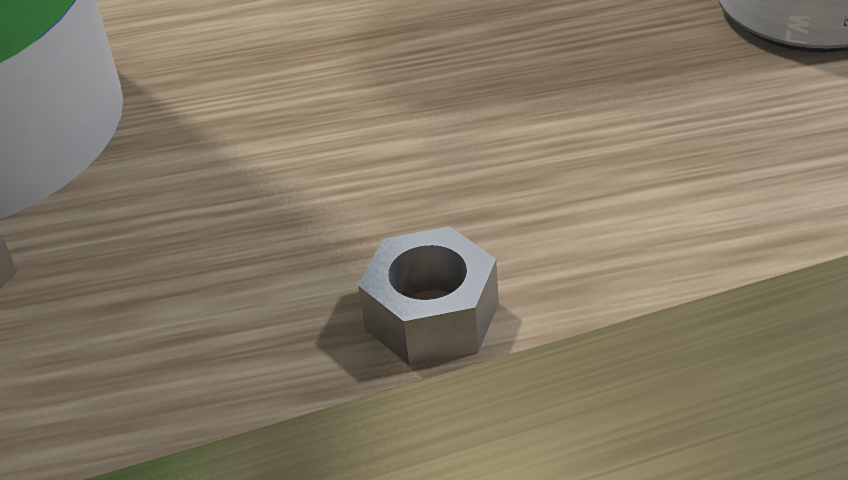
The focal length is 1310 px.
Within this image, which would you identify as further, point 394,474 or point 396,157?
point 396,157

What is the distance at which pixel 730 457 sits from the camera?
23.5cm

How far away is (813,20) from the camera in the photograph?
0.333 m

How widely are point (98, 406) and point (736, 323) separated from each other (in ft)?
0.431

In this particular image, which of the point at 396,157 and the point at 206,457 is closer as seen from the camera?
the point at 206,457

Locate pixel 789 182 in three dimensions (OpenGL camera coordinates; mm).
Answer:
(86, 13, -307)

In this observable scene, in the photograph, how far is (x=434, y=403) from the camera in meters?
0.250

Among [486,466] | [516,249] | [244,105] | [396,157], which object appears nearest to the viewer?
[486,466]

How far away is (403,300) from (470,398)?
2.9cm

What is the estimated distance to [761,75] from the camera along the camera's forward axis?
33.8 centimetres

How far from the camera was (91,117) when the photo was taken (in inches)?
12.96

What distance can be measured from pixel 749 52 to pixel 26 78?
0.184 m

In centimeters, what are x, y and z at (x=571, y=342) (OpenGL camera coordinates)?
(2.9, -2.0, -25.8)

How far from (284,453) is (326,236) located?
0.074 metres

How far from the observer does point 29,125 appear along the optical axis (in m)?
0.311

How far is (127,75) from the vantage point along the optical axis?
36.2 centimetres

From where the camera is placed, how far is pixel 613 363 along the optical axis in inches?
9.98
